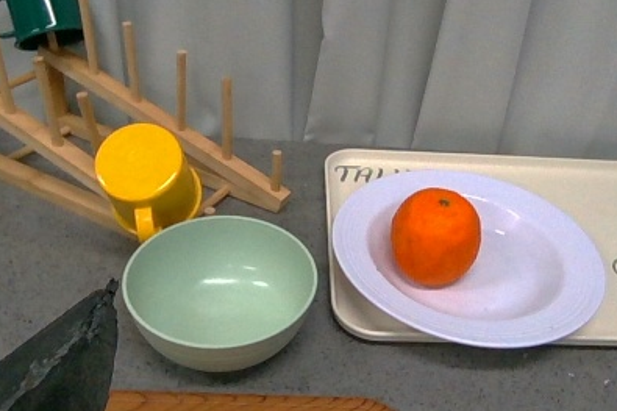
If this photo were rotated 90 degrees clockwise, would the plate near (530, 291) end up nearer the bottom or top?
bottom
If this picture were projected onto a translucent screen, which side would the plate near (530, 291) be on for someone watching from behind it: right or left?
left
